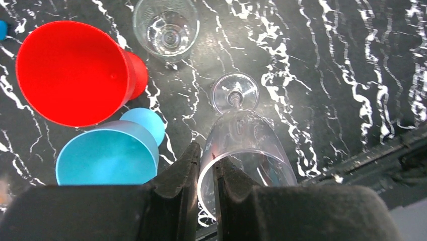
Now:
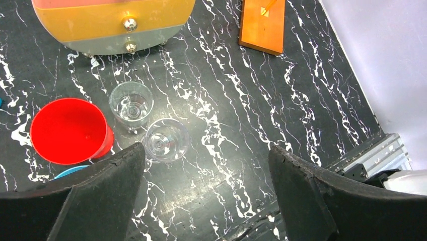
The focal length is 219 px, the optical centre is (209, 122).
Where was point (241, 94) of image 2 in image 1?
[327, 10]
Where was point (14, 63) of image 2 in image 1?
out of view
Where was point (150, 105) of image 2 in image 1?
[194, 29]
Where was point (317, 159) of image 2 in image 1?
[421, 110]
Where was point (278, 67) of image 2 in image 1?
out of view
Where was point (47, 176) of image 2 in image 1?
hidden
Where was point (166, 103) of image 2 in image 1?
[215, 25]
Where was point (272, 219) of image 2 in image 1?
[340, 180]
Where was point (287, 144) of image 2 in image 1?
[381, 88]
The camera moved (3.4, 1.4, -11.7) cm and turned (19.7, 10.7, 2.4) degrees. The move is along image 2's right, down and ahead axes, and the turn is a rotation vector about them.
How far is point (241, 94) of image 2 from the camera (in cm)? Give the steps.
In image 1: (327, 10)
Lens distortion: small
Corrected for the turn = (327, 10) rotated by (-19.7, -10.7, -2.4) degrees = (267, 95)
Shift in x = 267 − 241 = 26 px
Pixels from centre = 267 − 209 = 58 px
Depth = (focal length × move right − pixels from centre × move ahead) / shift = (219 × 3.4 − 58 × (-11.7)) / 26 = (744.6 − (-678.6)) / 26 = 1423.2 / 26 = 54.7 cm
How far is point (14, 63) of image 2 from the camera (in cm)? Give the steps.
In image 1: out of view, so can't triangulate
Estimated depth ≈ 40.1 cm
